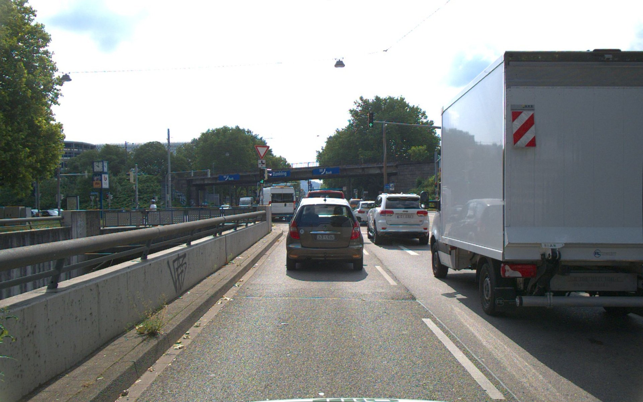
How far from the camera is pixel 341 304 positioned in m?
8.11

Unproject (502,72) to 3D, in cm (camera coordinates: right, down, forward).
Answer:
(212, -143, 651)

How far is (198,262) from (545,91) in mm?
5918

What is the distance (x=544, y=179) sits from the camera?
649 centimetres

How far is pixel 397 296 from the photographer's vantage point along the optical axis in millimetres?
8906

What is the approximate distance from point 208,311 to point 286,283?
9.04ft

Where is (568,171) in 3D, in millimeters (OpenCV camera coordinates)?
(2902, -299, 6481)

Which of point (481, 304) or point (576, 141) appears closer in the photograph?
point (576, 141)

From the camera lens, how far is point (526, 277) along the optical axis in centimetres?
668

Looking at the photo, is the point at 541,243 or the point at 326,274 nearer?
the point at 541,243

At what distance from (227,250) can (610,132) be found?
814 cm

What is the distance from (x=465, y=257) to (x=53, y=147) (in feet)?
122

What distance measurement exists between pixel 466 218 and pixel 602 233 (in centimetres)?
195

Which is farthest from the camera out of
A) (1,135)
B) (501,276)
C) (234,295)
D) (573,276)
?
(1,135)

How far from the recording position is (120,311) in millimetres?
5581

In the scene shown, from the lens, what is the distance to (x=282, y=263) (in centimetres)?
1361

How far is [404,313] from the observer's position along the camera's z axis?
7.53m

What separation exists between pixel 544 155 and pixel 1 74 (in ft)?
118

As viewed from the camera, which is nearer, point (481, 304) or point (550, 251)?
point (550, 251)

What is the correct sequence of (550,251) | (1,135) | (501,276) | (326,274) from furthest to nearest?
(1,135) > (326,274) > (501,276) > (550,251)

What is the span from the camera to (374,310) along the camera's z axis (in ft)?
25.6

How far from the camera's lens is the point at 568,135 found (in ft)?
21.4

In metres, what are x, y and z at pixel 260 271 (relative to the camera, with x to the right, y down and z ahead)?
(-1.46, 1.56, 11.95)
